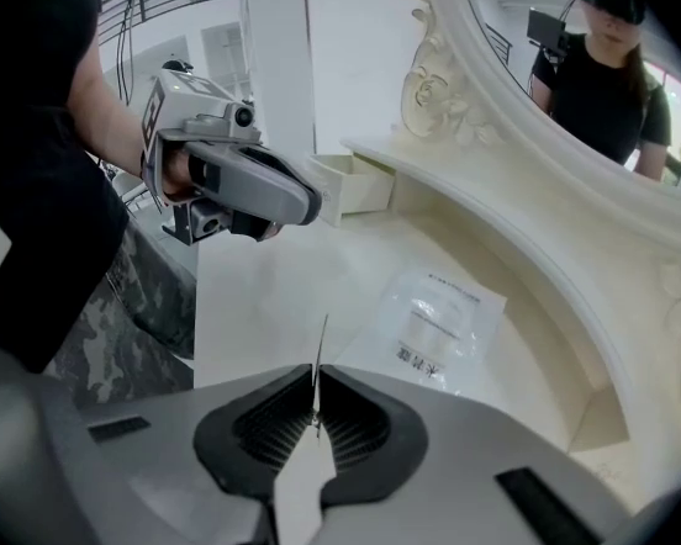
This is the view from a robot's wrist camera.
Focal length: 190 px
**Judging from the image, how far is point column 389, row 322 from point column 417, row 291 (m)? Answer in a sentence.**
Point column 389, row 322 and point column 417, row 291 sit about 0.046 meters from each other.

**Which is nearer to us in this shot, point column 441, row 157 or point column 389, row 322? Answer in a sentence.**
The nearer to the camera, of point column 441, row 157 and point column 389, row 322, is point column 389, row 322.

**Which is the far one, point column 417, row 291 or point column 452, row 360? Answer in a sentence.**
For point column 417, row 291 versus point column 452, row 360, the deeper object is point column 417, row 291.

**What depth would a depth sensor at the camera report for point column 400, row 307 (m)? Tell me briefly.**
The camera depth at point column 400, row 307 is 0.182 meters.

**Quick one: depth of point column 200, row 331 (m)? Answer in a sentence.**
Relative to the camera, point column 200, row 331 sits at a depth of 0.152 meters.

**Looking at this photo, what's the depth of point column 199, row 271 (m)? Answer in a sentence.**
From where the picture was taken, point column 199, row 271 is about 0.203 meters away.

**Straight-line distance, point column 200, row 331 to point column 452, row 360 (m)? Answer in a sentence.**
The actual distance between point column 200, row 331 and point column 452, row 360 is close to 0.240 meters.

